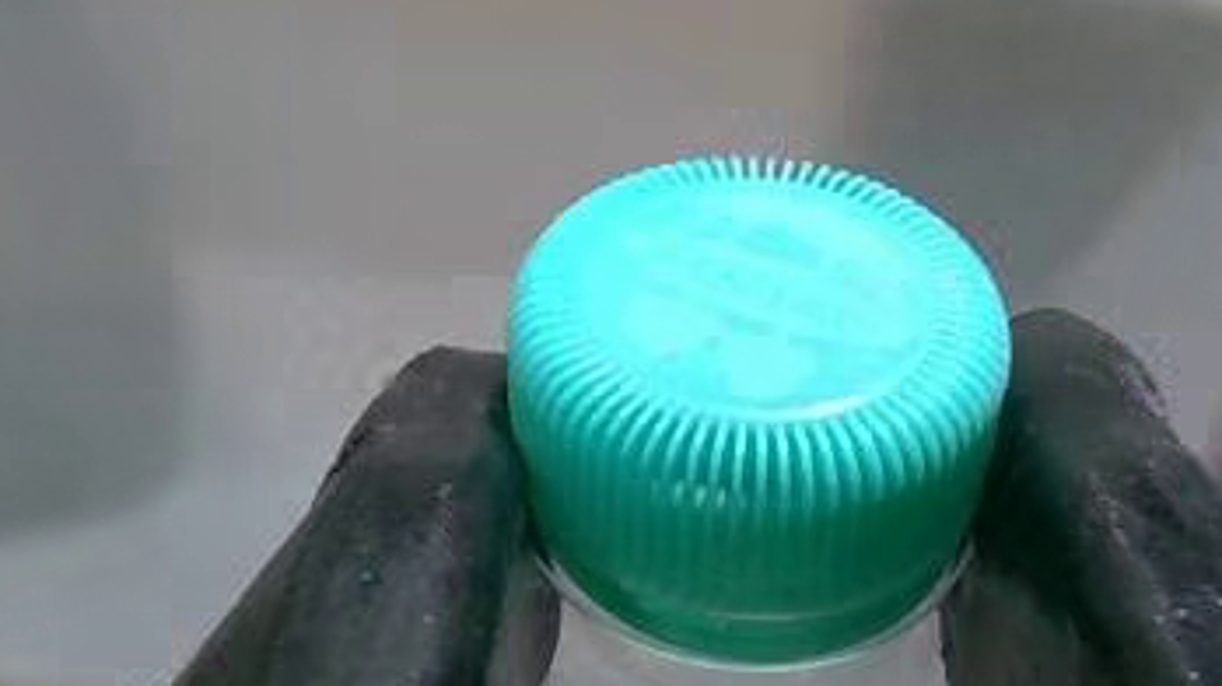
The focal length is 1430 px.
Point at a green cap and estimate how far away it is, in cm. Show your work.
Location: (754, 348)
Endpoints: (512, 409), (996, 409)
Span in the image = 996 - 512 = 484 px
Physical span: about 2.7 cm
Distance from the camera = focal length * physical span / span in the image = 1430 * 2.7 / 484 = 8.0 cm
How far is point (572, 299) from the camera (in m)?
0.083
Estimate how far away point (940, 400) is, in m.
0.078
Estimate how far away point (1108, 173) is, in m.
0.288
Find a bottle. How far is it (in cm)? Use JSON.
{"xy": [726, 474], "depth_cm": 7.6}
